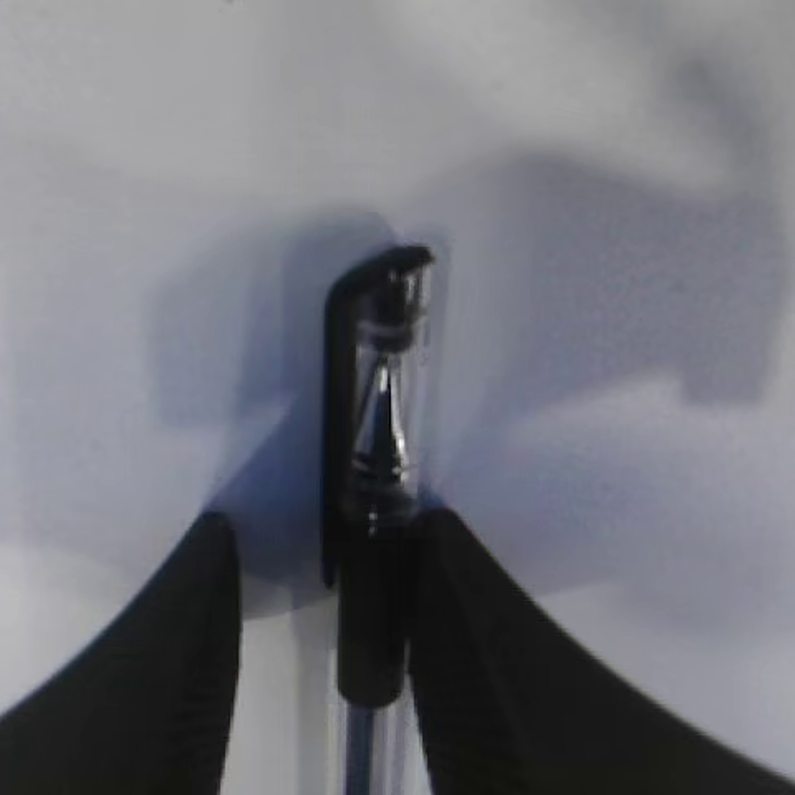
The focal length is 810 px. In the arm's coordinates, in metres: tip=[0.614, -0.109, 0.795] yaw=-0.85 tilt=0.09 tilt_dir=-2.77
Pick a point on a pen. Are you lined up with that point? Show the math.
Pen: at (383, 416)
Going straight down, the gripper lands at: (320, 536)
Error right in the picture: about 0.008 m
Error up in the picture: about 0.025 m
Picture right, in the arm's axes = (cos(yaw), sin(yaw)) = (cos(-0.85), sin(-0.85)) = (0.660, -0.751)
Picture up, in the arm's axes = (-sin(yaw), cos(yaw)) = (0.751, 0.660)
Move = error right * picture right + error up * picture up = 0.008 * (0.660, -0.751) + 0.025 * (0.751, 0.660) = (0.024, 0.010) m
Target = tip + move = (0.614, -0.109) + (0.024, 0.010) = (0.638, -0.099) m
Length of the move = sqrt(0.024^2 + 0.010^2) = 0.026 m
Lined up (within 0.02 m)? 0.026 >= 0.02, so no
